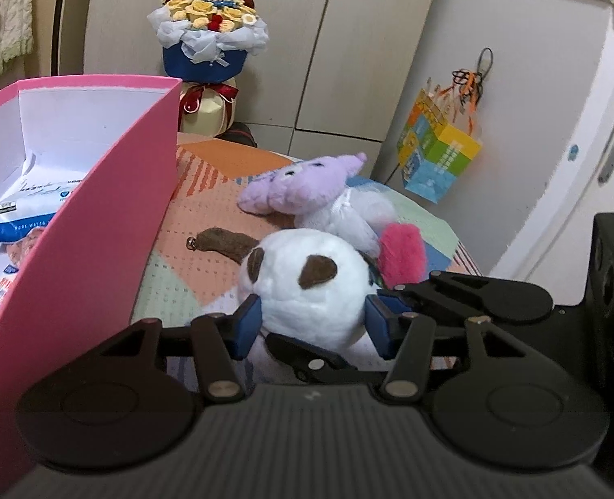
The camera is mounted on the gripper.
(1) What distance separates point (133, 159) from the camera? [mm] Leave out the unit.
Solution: 146
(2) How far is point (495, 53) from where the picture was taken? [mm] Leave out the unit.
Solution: 536
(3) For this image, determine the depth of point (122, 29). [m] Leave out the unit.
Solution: 0.565
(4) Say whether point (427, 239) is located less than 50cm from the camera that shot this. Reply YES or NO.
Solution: YES
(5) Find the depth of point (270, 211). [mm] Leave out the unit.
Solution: 276
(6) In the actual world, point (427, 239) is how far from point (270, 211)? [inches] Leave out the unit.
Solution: 7.6
